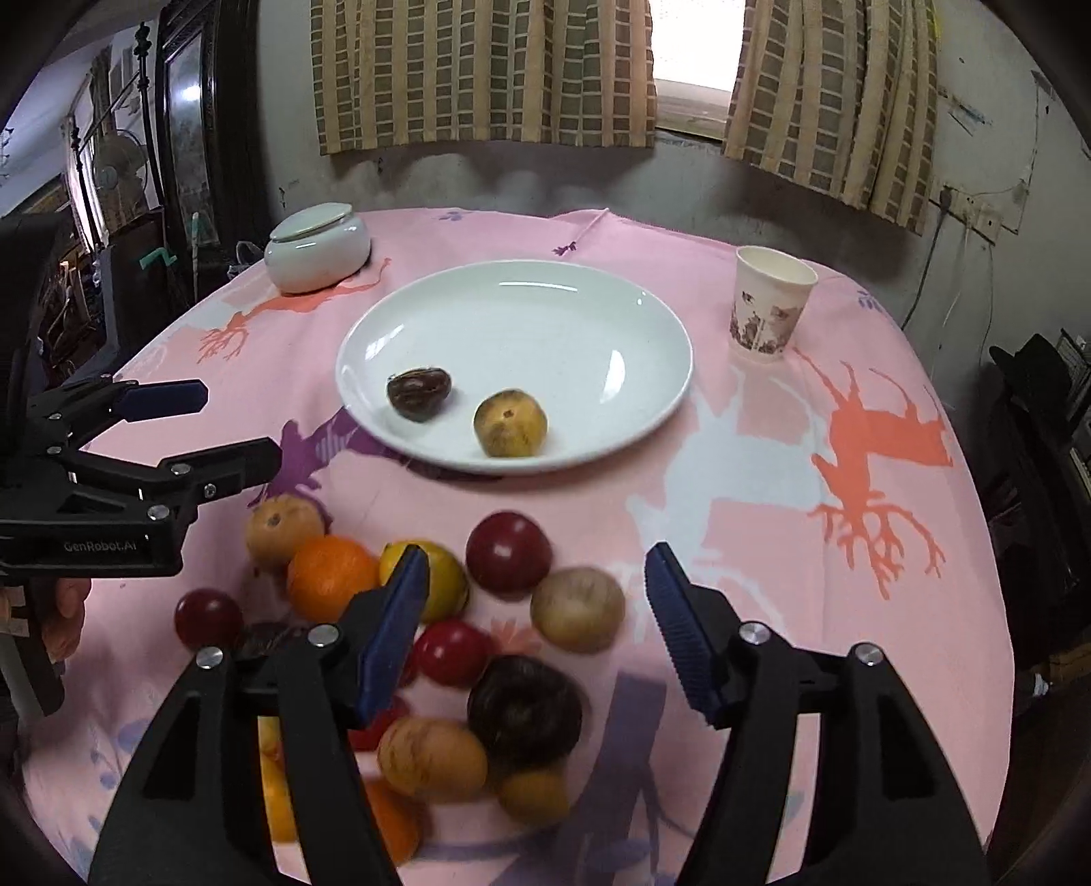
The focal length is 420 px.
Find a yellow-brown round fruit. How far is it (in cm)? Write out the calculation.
Location: (509, 422)
Endpoints: (473, 423), (547, 423)
Span in pixels = 547 − 473 = 74 px
Physical span ≈ 4.2 cm
Depth = focal length × physical span ÷ span in pixels = 420 × 4.2 ÷ 74 = 23.8 cm
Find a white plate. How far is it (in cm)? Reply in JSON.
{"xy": [592, 345], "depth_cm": 32.4}
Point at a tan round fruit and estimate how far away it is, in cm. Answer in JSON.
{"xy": [577, 607], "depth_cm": 16.3}
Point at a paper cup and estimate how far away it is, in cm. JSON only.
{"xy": [774, 284], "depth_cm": 25.9}
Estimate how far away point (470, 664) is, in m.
0.152
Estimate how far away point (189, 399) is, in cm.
17.1
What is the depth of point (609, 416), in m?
0.266
